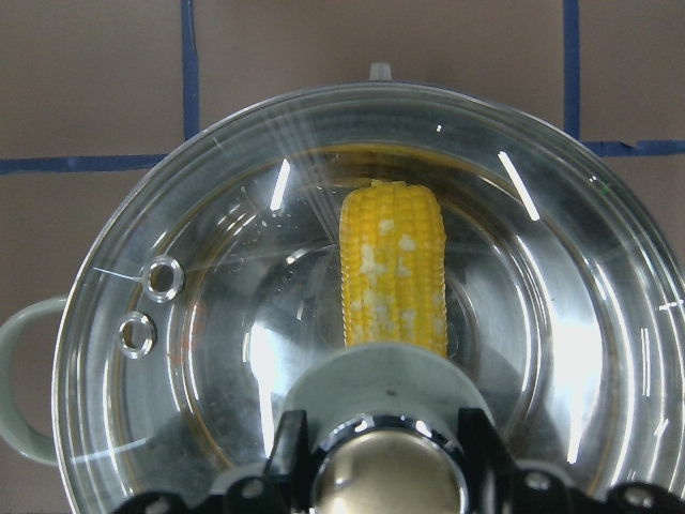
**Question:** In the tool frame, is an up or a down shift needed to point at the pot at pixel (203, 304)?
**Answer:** up

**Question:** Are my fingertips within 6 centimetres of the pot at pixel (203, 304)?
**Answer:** no

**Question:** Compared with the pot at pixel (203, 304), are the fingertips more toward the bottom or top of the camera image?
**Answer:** bottom

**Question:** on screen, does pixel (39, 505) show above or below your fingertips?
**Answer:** below

